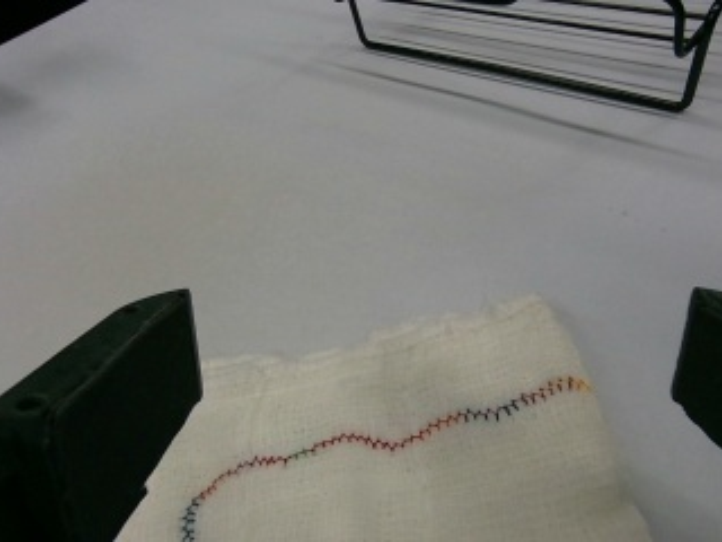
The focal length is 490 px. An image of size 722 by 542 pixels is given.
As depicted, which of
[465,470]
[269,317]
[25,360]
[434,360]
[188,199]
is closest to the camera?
[465,470]

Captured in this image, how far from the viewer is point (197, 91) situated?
34.0 cm

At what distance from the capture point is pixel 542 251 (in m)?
0.177

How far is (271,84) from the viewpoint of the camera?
0.319m

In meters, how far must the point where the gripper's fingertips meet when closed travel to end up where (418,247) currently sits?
0.085

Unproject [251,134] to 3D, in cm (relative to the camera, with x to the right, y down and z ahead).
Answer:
(-6.2, -7.8, 28.5)

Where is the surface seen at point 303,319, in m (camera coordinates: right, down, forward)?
(-0.021, 0.018, 0.187)

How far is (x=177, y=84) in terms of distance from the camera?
1.169 feet

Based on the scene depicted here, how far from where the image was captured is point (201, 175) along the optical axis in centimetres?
27.1

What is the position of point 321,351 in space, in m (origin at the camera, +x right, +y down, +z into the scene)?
(-0.014, 0.029, 0.176)

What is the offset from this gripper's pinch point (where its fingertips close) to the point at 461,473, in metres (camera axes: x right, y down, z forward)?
(0.013, 0.050, 0.024)

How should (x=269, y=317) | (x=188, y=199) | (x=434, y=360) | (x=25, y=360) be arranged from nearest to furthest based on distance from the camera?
(x=434, y=360) < (x=269, y=317) < (x=25, y=360) < (x=188, y=199)

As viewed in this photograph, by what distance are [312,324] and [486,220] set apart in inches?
3.15

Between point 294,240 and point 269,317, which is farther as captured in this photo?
point 294,240

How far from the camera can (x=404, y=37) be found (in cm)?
31.5

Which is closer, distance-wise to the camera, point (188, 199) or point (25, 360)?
point (25, 360)

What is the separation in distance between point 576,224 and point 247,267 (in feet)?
0.444

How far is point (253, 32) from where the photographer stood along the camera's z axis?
1.261ft

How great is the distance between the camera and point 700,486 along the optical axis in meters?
0.118

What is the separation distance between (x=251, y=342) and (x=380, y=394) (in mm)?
56

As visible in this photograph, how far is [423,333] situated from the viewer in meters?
0.169

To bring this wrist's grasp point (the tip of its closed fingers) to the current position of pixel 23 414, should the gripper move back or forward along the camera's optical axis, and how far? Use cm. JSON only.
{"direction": "back", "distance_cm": 5.4}

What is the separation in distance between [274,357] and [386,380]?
0.044m

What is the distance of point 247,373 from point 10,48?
1.767ft

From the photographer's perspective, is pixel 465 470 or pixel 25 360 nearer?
pixel 465 470

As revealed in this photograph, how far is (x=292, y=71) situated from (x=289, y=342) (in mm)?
213

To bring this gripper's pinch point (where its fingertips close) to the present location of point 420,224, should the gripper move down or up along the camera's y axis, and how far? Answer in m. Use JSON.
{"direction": "up", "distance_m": 0.026}
